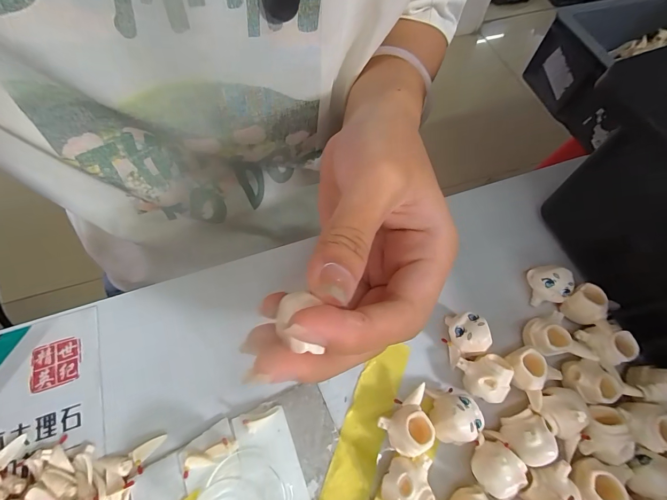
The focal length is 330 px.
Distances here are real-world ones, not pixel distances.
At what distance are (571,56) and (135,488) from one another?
30.17 inches

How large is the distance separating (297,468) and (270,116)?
0.196 m

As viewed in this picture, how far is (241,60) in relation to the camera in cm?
18.4

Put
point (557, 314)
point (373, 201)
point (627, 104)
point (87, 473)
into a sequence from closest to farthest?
point (373, 201), point (87, 473), point (557, 314), point (627, 104)

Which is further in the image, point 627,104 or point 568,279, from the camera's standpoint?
point 627,104

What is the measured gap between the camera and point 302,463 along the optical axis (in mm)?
145

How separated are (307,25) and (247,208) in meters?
0.149

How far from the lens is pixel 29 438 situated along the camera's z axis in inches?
5.87

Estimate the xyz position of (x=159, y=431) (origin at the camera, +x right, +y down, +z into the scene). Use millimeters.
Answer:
(-80, 84, 152)

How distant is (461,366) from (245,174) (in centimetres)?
22.1

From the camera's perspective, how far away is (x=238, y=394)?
0.525ft

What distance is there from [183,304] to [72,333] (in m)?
0.056

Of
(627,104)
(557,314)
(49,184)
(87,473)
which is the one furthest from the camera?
(627,104)

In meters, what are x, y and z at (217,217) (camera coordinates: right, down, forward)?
(-0.094, -0.026, 0.266)

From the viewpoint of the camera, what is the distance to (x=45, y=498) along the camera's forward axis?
133mm

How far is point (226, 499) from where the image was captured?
0.111m

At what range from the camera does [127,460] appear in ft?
0.472

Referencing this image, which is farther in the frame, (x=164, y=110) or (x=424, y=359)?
(x=164, y=110)

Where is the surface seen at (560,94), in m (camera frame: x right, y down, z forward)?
(0.406, -0.278, 0.588)

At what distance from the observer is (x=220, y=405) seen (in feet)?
0.519

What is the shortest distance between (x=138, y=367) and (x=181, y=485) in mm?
57

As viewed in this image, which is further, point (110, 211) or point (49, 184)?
point (110, 211)

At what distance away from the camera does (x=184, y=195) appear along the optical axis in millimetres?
242
